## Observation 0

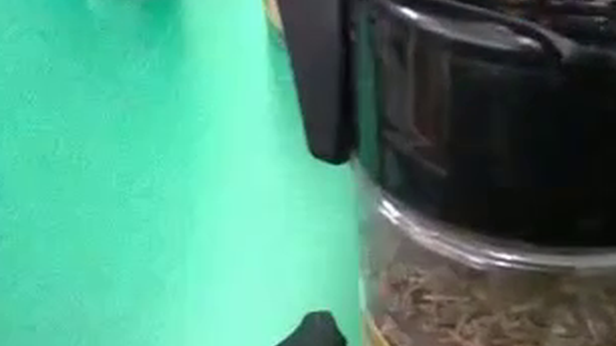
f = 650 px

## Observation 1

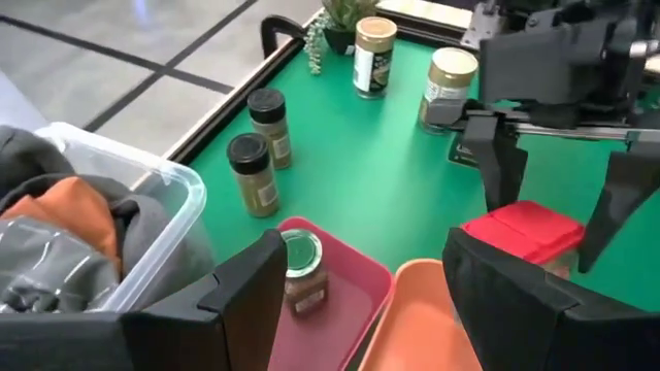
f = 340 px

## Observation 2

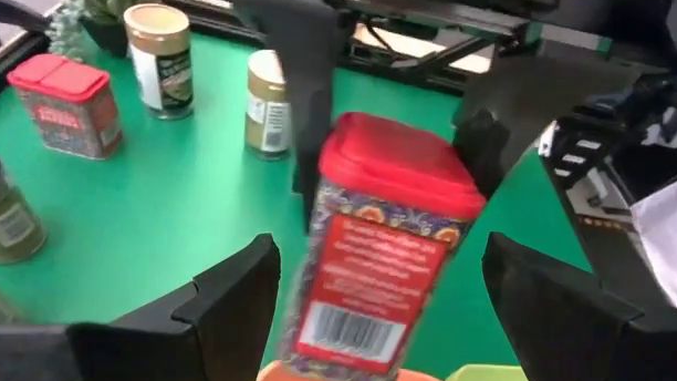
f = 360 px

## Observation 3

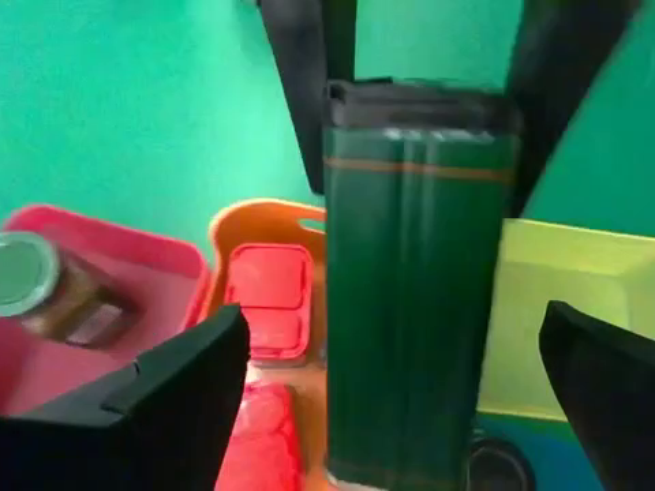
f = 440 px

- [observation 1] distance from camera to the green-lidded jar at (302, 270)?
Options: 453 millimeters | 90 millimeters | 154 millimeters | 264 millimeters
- 264 millimeters
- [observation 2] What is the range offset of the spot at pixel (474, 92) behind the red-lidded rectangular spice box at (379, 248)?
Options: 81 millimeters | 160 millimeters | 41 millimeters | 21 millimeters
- 41 millimeters
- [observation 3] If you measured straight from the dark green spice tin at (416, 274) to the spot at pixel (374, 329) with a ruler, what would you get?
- 13 millimeters
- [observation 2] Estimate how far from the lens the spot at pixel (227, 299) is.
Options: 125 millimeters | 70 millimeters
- 70 millimeters
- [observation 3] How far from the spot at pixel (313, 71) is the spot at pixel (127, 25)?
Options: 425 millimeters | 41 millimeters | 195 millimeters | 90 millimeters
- 425 millimeters
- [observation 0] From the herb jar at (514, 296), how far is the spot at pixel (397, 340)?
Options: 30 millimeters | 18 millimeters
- 18 millimeters
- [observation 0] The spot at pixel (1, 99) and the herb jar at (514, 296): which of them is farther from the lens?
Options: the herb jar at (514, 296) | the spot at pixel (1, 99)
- the spot at pixel (1, 99)
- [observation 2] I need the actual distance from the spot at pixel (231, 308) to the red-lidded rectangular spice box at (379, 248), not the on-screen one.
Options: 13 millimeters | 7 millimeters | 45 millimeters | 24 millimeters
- 45 millimeters
